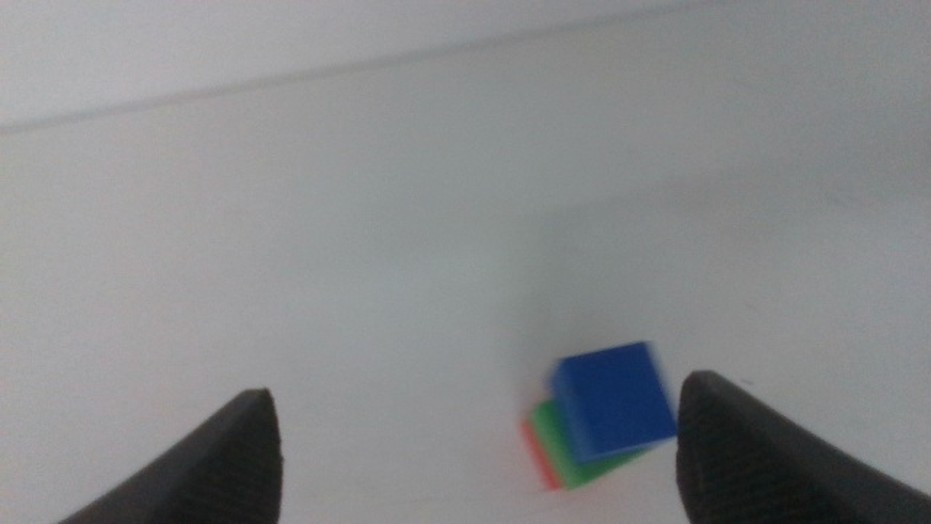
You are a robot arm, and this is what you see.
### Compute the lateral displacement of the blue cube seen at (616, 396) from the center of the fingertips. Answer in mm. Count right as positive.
72

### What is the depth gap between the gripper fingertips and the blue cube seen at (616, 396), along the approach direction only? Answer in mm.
185

